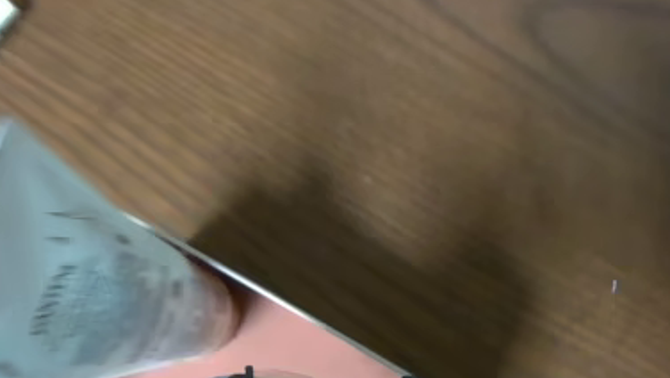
[INFO] point-to-point distance the surface at (161, 81)–the surface at (18, 79) (inches): 3.7
[INFO] sensor-to-surface at (250, 113) distance (inches): 13.8
[INFO] the surface at (437, 168) depth (from camera) (inches): 13.2
[INFO] the surface at (161, 81) observed depth (inches): 14.1
[INFO] straight-line distance the surface at (250, 113) to the surface at (437, 168) (inches): 4.6
[INFO] the surface at (36, 32) distance to camera (inches): 14.6
